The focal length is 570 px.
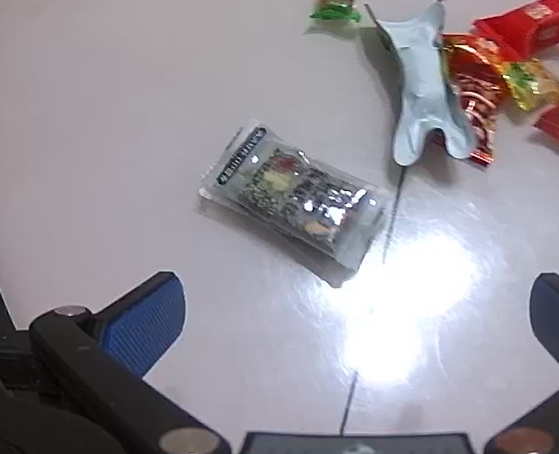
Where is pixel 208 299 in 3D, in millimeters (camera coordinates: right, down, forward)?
(-35, 36, 281)

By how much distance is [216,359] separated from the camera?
269 millimetres

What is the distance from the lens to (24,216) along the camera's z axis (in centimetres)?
29.8

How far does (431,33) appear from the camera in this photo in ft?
1.011

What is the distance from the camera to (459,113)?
28.6cm

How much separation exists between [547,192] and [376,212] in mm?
106

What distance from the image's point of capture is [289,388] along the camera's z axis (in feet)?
0.864

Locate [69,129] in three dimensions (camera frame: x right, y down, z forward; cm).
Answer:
(-12.5, -5.3, 31.9)

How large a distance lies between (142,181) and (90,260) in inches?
2.05

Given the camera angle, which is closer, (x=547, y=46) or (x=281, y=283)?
(x=281, y=283)

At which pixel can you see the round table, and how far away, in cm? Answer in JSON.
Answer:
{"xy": [142, 83], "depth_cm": 33.0}

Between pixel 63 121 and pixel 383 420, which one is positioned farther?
pixel 63 121

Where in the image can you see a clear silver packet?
[291, 195]

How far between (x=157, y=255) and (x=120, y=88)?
0.109m

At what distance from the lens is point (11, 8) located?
35.9 cm

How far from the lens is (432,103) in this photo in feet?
0.959

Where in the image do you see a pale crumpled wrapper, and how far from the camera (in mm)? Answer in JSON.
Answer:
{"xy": [422, 83], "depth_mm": 295}

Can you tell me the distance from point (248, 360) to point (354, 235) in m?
0.078

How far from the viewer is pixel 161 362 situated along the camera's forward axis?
10.59 inches

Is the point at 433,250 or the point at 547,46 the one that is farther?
the point at 547,46
